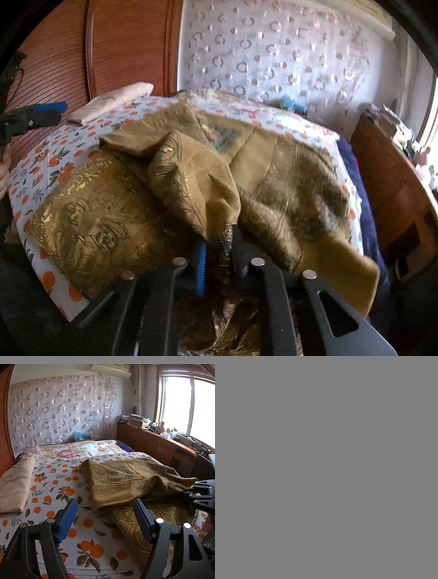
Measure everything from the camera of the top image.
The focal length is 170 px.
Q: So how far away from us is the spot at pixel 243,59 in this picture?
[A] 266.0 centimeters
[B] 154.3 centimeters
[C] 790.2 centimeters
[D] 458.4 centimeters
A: [B]
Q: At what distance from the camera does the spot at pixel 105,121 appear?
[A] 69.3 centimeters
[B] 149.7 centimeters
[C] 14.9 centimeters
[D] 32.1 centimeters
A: [D]
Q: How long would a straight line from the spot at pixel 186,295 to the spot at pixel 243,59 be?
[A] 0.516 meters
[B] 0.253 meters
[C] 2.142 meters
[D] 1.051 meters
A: [C]
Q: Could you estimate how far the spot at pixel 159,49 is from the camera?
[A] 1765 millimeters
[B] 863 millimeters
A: [B]
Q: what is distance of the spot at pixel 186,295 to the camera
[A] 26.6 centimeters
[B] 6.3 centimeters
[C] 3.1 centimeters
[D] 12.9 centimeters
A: [B]
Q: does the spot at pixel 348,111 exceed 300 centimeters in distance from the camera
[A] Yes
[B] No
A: [B]
